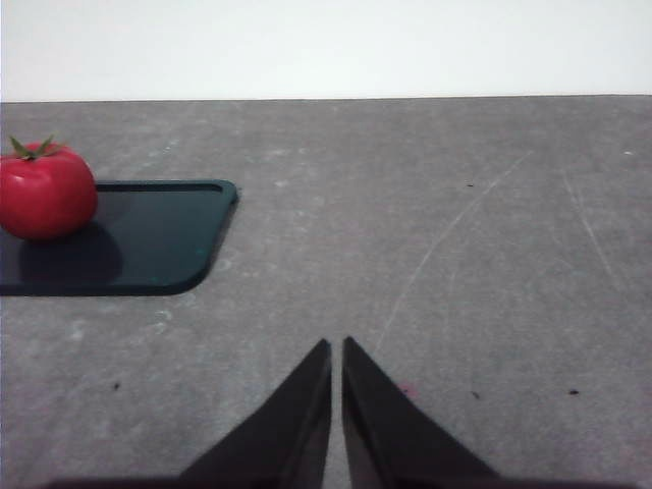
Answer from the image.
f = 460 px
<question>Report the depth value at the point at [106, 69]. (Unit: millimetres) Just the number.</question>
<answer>664</answer>
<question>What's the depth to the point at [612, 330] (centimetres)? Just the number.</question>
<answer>28.3</answer>
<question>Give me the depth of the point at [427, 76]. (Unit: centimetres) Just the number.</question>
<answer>66.5</answer>
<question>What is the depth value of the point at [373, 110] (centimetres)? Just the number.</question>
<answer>63.0</answer>
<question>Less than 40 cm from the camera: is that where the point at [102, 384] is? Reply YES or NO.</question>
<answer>YES</answer>
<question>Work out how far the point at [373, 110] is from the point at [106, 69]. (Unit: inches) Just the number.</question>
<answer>15.3</answer>
